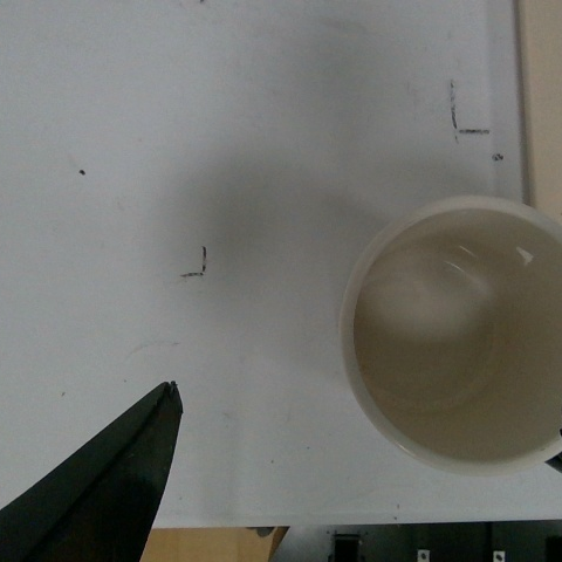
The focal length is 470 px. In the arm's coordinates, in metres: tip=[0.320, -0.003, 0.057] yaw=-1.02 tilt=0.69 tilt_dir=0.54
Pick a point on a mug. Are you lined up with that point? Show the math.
Mug: at (478, 334)
Spot straight below the gripper: (341, 378)
Offset right in the image ≈ 0.076 m
Offset up in the image ≈ 0.022 m
Image right, in the arm's axes = (cos(yaw), sin(yaw)) = (cos(-1.02), sin(-1.02)) = (0.523, -0.852)
Image up, in the arm's axes = (-sin(yaw), cos(yaw)) = (0.852, 0.523)
Move = offset right · image right + offset up · image up = 0.076 · (0.523, -0.852) + 0.022 · (0.852, 0.523) = (0.058, -0.053) m
Goal = tip + move = (0.320, -0.003) + (0.058, -0.053) = (0.378, -0.056) m
Length of the move = √(0.058² + (-0.053)²) = 0.079 m
Lined up (within 0.02 m)? 0.079 ≥ 0.02, so no
